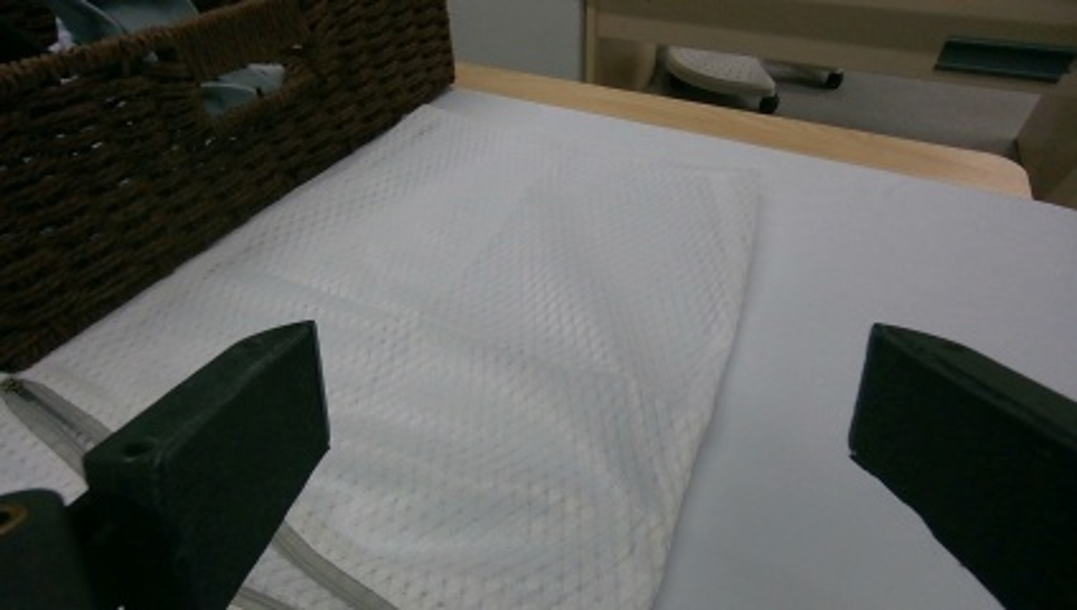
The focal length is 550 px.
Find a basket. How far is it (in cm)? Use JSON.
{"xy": [153, 153], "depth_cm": 28.1}
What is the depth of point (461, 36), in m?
1.607
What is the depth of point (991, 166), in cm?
39.2
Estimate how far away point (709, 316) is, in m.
0.266
